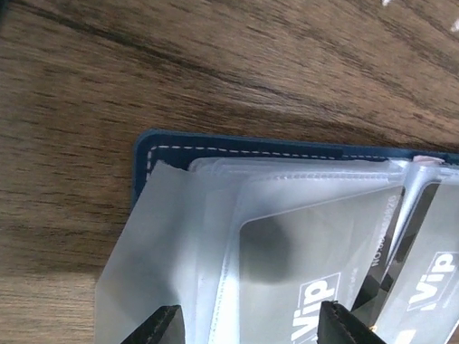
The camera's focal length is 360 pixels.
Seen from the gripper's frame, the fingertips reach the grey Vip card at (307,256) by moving 0.016 m right, 0.012 m up and 0.014 m forward.
